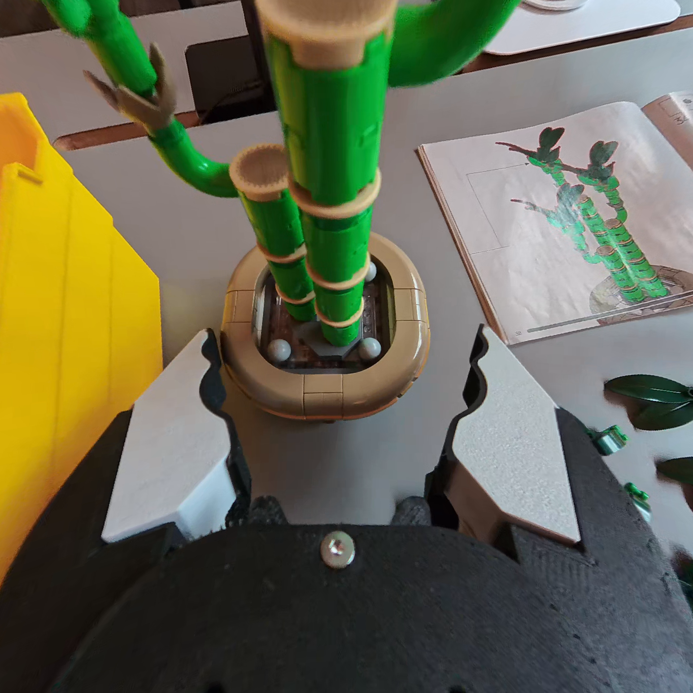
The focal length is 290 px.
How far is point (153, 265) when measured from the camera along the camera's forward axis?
20.1 centimetres

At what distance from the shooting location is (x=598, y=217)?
8.31 inches

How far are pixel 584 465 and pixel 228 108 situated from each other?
1.115 ft

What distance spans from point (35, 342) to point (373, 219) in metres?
0.193

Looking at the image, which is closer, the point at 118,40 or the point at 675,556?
the point at 118,40

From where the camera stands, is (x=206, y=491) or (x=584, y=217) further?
(x=584, y=217)

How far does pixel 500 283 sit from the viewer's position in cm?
19.5

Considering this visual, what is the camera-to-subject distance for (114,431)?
77mm

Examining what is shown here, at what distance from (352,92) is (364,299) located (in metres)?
0.103

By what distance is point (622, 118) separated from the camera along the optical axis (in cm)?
23.4

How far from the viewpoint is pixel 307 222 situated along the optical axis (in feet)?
0.197

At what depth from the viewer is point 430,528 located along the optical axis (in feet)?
0.175

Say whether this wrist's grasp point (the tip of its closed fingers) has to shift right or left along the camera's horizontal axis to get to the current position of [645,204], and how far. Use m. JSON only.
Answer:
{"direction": "right", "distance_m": 0.218}

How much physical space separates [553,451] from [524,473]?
0.011 meters

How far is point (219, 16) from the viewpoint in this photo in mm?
298

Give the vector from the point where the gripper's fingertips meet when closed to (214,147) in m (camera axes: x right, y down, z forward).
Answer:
(-0.107, -0.149, 0.085)

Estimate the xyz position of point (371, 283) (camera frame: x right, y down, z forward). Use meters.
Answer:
(0.012, -0.031, 0.142)

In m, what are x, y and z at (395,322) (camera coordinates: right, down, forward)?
(0.022, -0.011, 0.130)

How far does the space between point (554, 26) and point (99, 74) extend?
1.430ft

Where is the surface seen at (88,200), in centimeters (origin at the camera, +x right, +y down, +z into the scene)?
(-11.9, -6.7, 13.4)

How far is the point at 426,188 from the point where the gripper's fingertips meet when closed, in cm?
14.3

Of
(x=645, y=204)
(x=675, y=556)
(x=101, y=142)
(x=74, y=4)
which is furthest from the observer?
(x=101, y=142)

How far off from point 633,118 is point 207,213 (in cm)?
34.8

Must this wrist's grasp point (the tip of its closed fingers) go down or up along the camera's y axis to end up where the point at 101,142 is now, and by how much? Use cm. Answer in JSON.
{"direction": "up", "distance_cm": 15.5}

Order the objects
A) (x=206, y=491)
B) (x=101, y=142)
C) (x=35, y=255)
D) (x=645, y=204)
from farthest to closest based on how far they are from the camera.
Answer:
1. (x=101, y=142)
2. (x=645, y=204)
3. (x=35, y=255)
4. (x=206, y=491)

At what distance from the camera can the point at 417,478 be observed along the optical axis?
157mm

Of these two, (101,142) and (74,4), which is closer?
(74,4)
